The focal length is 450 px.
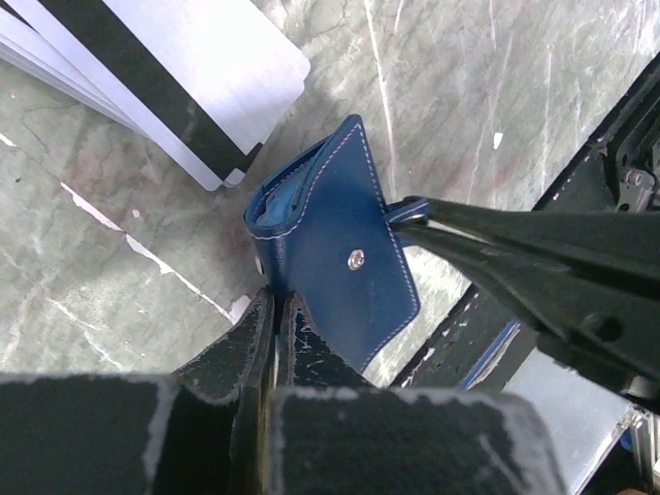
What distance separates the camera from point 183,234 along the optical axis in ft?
0.55

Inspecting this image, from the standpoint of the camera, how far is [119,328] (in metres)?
0.16

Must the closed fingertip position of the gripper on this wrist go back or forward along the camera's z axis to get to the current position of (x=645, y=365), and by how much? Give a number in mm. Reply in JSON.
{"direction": "back", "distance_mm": 23}

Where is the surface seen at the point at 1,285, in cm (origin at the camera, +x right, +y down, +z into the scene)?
(-10.6, 1.2, 13.5)

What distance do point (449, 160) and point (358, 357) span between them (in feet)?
0.39

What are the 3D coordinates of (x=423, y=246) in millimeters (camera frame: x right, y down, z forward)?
(36, 0, 175)

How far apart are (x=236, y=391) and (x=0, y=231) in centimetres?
11.1

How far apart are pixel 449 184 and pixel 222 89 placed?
14.5 centimetres

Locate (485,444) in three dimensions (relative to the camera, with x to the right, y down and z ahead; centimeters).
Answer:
(1.1, 1.4, 3.1)

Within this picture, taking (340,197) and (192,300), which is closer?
(340,197)

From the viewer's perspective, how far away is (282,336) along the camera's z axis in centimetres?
10.1

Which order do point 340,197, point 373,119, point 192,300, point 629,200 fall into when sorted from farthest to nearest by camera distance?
point 629,200, point 373,119, point 192,300, point 340,197

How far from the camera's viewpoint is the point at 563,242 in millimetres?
145

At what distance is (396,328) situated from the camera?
0.21 metres

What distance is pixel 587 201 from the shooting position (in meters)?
0.35

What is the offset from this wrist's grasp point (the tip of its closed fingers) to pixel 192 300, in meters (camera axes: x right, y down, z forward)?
(-0.041, 0.003, 0.030)

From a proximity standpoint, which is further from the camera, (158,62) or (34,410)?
(158,62)

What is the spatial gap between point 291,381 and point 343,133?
0.10 m

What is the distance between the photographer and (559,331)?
16.0 cm

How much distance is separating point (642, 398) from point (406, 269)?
0.10 metres

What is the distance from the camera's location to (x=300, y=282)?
14.7cm

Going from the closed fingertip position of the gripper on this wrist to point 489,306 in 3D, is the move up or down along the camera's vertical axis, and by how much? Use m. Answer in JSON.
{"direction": "down", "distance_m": 0.023}

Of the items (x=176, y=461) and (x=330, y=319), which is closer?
(x=176, y=461)

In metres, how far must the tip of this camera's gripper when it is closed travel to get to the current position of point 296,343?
0.05

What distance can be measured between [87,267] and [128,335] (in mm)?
33

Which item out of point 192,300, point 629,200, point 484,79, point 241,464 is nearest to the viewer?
point 241,464

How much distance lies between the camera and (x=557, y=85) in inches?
10.99
